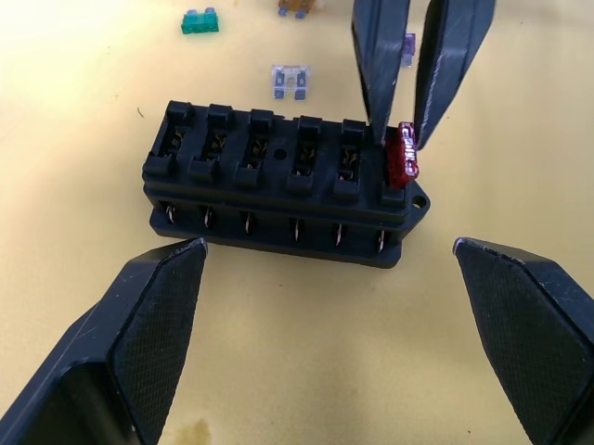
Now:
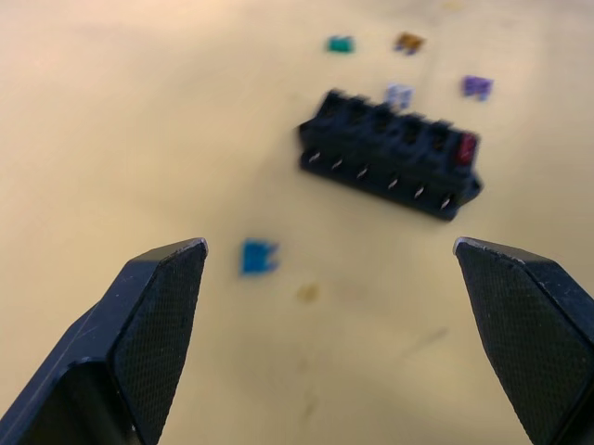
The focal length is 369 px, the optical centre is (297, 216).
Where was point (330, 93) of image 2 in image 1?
[169, 110]
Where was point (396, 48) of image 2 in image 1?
[279, 13]
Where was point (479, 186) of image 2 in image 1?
[423, 203]
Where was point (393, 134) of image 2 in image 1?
[280, 158]
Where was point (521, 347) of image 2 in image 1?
on the gripper
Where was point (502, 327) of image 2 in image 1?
on the gripper
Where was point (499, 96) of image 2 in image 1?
hidden
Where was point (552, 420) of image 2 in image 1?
on the gripper
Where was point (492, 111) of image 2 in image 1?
hidden
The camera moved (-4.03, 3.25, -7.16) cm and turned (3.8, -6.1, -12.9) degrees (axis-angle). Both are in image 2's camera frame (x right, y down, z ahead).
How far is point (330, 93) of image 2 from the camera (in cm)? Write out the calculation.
Match in image 1: (169, 110)
Lens distortion: small
With the camera's turn undone = (169, 110) rotated by (-3.8, 6.1, 12.9) degrees = (236, 118)
Shift in x = 236 − 330 = -94 px
Pixels from centre = 236 − 297 = -61 px
Depth = (focal length × move right − pixels from centre × move ahead) / shift = (369 × (-4.03) − (-61) × (-7.16)) / (-94) = (-1487.07 − 436.76) / (-94) = -1923.83 / (-94) = 20.5 cm
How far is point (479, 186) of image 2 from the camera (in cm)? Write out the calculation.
Match in image 1: (423, 203)
Lens distortion: small
With the camera's turn undone = (423, 203) rotated by (-3.8, 6.1, 12.9) degrees = (466, 262)
Shift in y = 262 − 186 = 76 px
Pixels from centre = 262 − 216 = 46 px
Depth = (focal length × move down − pixels from centre × move ahead) / shift = (369 × 3.25 − 46 × (-7.16)) / 76 = (1199.25 − (-329.36)) / 76 = 1528.61 / 76 = 20.1 cm
